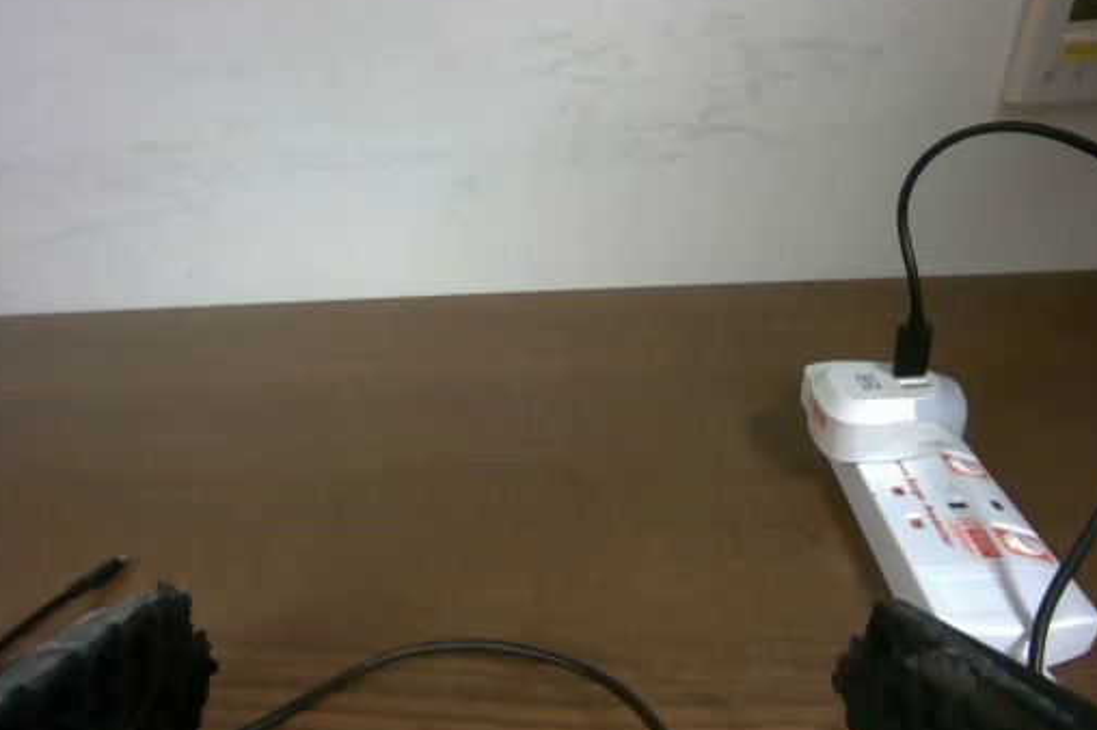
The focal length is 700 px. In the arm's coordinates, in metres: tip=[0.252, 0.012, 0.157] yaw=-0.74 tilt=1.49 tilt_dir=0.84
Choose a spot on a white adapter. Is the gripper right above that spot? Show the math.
White adapter: pixel (962, 556)
Spot straight below the gripper: below the picture
Offset right in the picture ≈ 0.170 m
Offset up in the picture ≈ 0.154 m
Picture right, in the arm's axes = (cos(yaw), sin(yaw)) = (cos(-0.74), sin(-0.74)) = (0.738, -0.674)
Picture up, in the arm's axes = (-sin(yaw), cos(yaw)) = (0.674, 0.738)
Move = offset right × picture right + offset up × picture up = 0.170 × (0.738, -0.674) + 0.154 × (0.674, 0.738) = (0.229, -0.001) m
New position = tip + move = (0.252, 0.012) + (0.229, -0.001) = (0.481, 0.011) m
Length of the move = √(0.229² + (-0.001)²) = 0.229 m
Lined up (within 0.02 m)? 0.229 ≥ 0.02, so no
